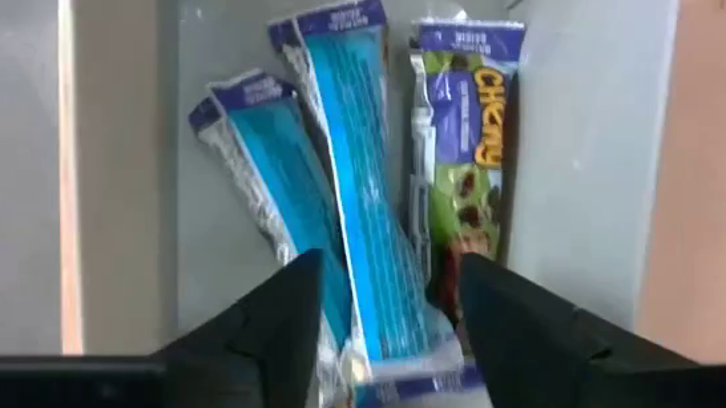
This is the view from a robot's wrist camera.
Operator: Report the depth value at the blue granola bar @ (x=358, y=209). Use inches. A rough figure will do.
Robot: around 5 in
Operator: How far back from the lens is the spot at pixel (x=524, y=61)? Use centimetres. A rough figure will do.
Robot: around 14 cm
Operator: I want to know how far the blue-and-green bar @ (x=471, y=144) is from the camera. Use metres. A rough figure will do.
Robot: around 0.13 m
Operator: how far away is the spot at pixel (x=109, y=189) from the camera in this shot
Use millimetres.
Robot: around 128 mm
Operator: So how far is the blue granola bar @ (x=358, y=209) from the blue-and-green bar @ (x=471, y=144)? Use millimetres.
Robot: around 42 mm
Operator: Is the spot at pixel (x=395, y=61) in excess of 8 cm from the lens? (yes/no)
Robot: yes
